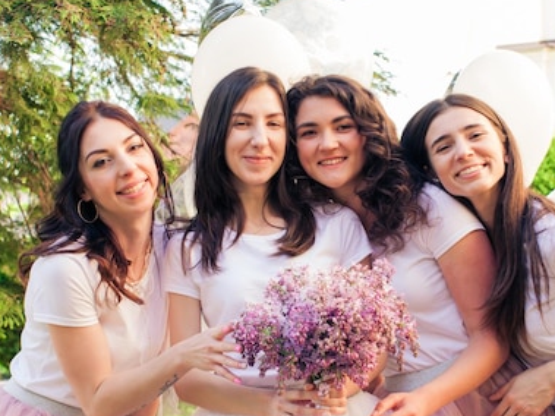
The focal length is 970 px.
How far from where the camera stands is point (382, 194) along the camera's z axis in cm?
306

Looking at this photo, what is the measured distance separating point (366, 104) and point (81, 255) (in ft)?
3.32

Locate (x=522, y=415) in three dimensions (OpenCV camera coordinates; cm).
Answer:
(75, 63, 293)

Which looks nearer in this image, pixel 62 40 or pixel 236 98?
pixel 236 98

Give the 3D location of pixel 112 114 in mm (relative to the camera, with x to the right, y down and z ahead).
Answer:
(-515, -290, 3050)

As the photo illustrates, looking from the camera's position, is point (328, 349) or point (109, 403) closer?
point (328, 349)

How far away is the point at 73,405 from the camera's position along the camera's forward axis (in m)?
3.09

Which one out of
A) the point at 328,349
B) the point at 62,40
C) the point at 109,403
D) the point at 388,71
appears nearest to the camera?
the point at 328,349

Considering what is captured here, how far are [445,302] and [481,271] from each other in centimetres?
15

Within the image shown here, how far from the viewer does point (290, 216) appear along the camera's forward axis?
301 centimetres

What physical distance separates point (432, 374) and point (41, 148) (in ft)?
9.04

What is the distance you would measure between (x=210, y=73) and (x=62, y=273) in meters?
1.03

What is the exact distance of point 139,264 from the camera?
3.09 m

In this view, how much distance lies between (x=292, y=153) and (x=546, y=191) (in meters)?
7.86

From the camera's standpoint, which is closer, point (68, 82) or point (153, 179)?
point (153, 179)

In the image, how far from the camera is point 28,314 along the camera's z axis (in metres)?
3.03

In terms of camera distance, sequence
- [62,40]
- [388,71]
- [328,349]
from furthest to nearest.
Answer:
[388,71] → [62,40] → [328,349]

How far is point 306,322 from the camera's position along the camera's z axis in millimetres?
2273

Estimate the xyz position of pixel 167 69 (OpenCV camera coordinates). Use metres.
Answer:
(-0.58, -0.74, 5.19)

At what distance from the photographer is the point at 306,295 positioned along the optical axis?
7.60 ft

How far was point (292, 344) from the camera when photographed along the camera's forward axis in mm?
2296

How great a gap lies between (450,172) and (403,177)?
0.16 metres

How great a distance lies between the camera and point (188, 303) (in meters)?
2.89
